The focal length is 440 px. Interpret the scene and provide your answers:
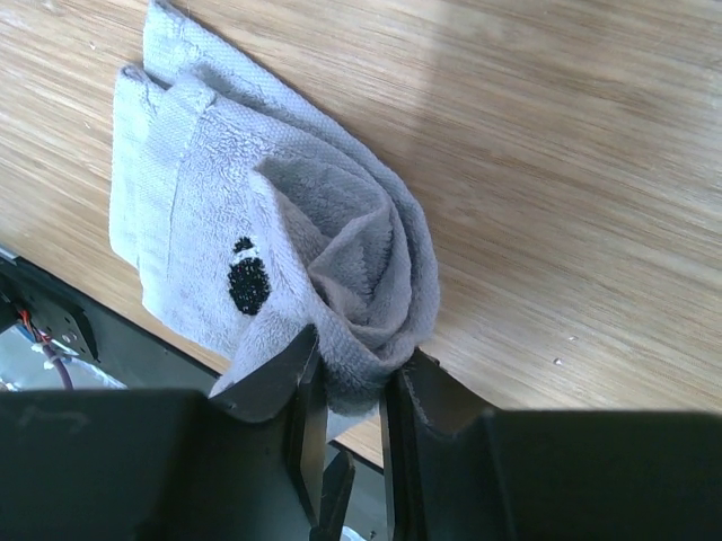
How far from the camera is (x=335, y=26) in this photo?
0.390 feet

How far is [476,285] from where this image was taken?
149mm

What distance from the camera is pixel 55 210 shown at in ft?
0.862

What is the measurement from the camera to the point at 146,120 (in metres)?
0.165

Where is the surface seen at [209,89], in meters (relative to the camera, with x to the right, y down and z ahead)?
(-0.050, -0.059, 0.143)

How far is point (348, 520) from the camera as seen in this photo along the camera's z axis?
33.1cm

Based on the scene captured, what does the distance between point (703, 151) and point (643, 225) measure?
0.022 m

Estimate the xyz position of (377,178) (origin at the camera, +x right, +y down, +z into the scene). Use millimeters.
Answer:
(5, -29, 139)

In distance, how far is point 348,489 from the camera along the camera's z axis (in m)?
0.184

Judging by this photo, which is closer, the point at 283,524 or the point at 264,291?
the point at 283,524

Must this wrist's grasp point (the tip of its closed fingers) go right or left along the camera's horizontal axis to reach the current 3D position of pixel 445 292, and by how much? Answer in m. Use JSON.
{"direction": "right", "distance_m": 0.032}

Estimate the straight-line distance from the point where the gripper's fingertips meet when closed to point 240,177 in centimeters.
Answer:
6.3

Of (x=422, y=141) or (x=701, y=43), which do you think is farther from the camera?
(x=422, y=141)

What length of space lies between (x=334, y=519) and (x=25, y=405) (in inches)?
6.47

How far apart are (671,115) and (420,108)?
5.9 cm

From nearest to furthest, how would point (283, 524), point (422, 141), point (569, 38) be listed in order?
1. point (283, 524)
2. point (569, 38)
3. point (422, 141)

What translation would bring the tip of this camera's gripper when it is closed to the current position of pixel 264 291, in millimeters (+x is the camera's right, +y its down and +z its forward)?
(-36, -10, 25)

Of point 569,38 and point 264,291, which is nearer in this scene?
point 569,38

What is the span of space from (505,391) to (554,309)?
49mm

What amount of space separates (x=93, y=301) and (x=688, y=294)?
35.2 cm

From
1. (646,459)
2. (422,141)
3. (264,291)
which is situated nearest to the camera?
(646,459)

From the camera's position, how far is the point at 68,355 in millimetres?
415

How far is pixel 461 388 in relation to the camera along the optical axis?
8.7 cm

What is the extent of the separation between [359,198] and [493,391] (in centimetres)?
9.6

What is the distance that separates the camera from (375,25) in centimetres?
11.4

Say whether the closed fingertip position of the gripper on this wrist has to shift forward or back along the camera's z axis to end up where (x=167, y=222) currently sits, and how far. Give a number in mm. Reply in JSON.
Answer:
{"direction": "forward", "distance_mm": 34}

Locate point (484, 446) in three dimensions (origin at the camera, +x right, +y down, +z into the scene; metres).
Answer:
(0.010, 0.014, 0.036)
